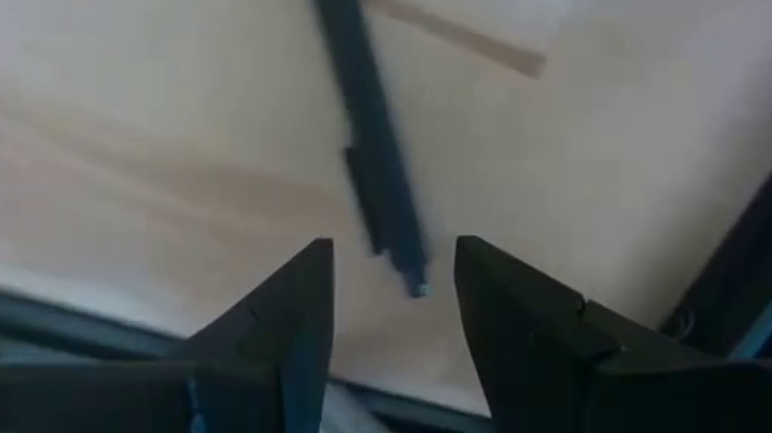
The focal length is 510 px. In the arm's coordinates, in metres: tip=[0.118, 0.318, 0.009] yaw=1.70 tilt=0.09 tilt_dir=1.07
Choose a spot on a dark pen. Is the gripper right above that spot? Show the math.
Dark pen: at (354, 119)
Where the gripper would land: (384, 209)
Gap right in the image ≈ -0.007 m
Gap up in the image ≈ 0.023 m
Image right, in the arm's axes = (cos(yaw), sin(yaw)) = (cos(1.70), sin(1.70)) = (-0.129, 0.992)
Image up, in the arm's axes = (-sin(yaw), cos(yaw)) = (-0.992, -0.129)
Move = gap right × image right + gap up × image up = -0.007 × (-0.129, 0.992) + 0.023 × (-0.992, -0.129) = (-0.022, -0.010) m
New position = tip + move = (0.118, 0.318) + (-0.022, -0.010) = (0.096, 0.308) m
Distance to move = √((-0.022)² + (-0.010)²) = 0.024 m
Lined up (within 0.02 m)? 0.024 ≥ 0.02, so no
